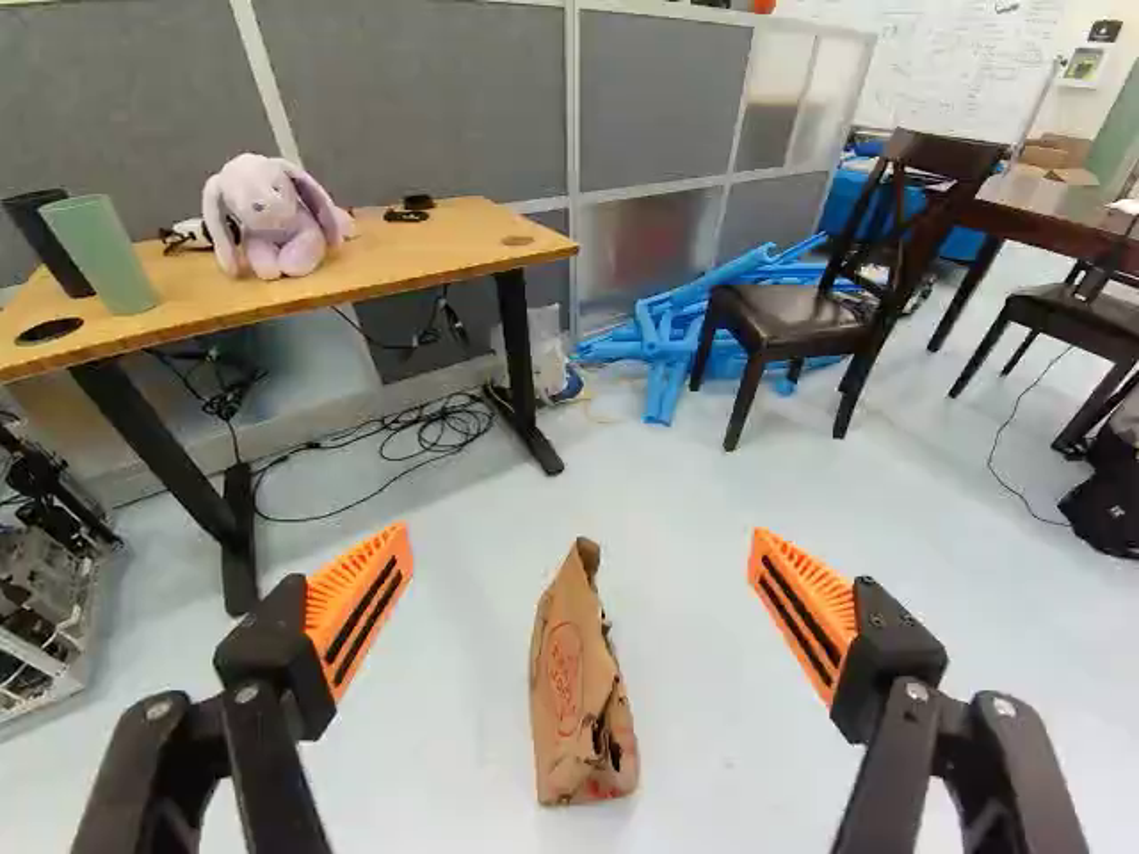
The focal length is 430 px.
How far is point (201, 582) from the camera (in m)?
1.08
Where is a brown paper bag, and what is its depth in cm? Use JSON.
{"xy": [588, 760], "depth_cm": 58.3}
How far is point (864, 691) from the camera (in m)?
0.11
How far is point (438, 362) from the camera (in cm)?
163.0
